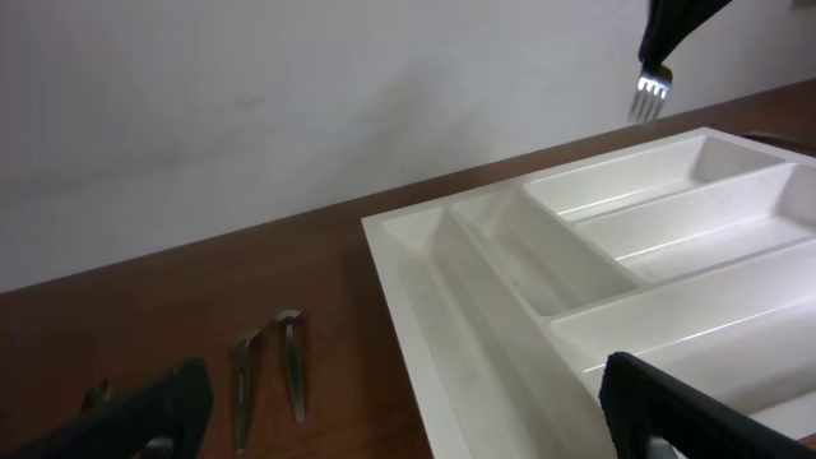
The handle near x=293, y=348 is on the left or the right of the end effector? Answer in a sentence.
To line up with the handle near x=293, y=348, the gripper must shift left.
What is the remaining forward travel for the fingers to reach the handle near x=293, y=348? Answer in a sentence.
Counting only the direction the gripper points, the handle near x=293, y=348 is ahead of the jaw tips by 210 mm.
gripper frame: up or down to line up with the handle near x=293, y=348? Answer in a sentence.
In the gripper's own frame, pointing straight at the handle near x=293, y=348 requires the gripper to move down.
